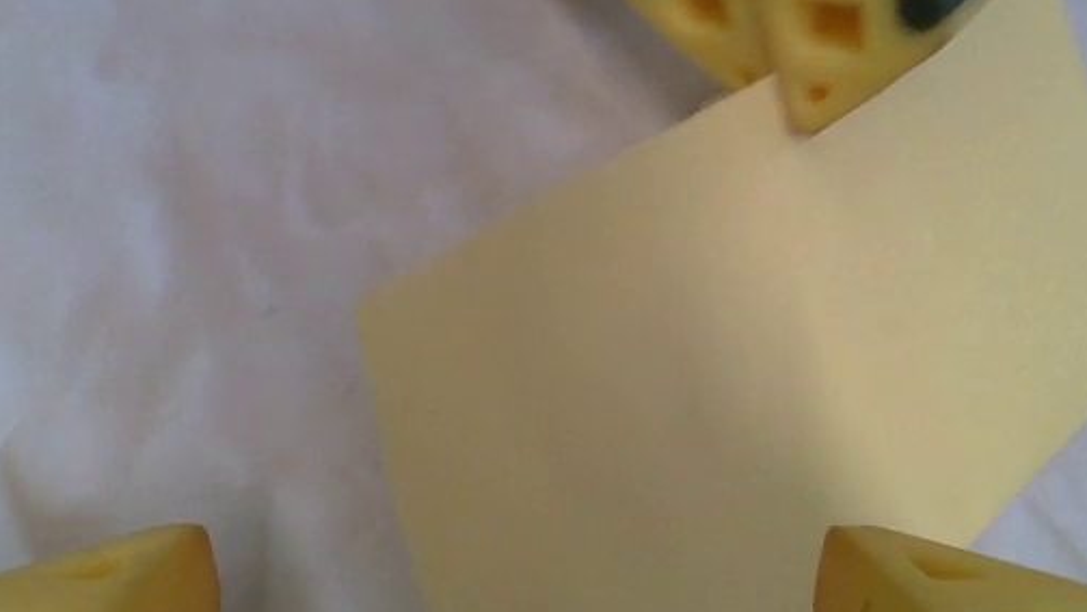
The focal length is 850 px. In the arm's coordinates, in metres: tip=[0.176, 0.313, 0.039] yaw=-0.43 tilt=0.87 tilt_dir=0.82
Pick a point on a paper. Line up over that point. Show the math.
Paper: pixel (753, 433)
Going straight down, the gripper lands at: (445, 571)
Error right in the picture ~ 0.047 m
Error up in the picture ~ 0.020 m
Picture right, in the arm's axes = (cos(yaw), sin(yaw)) = (cos(-0.43), sin(-0.43)) = (0.909, -0.417)
Picture up, in the arm's axes = (-sin(yaw), cos(yaw)) = (0.417, 0.909)
Move = error right * picture right + error up * picture up = 0.047 * (0.909, -0.417) + 0.020 * (0.417, 0.909) = (0.051, -0.001) m
New position = tip + move = (0.176, 0.313) + (0.051, -0.001) = (0.227, 0.312) m
Length of the move = sqrt(0.051**2 + (-0.001)**2) = 0.051 m
Lined up already (within 0.02 m)? 0.051 >= 0.02, so no
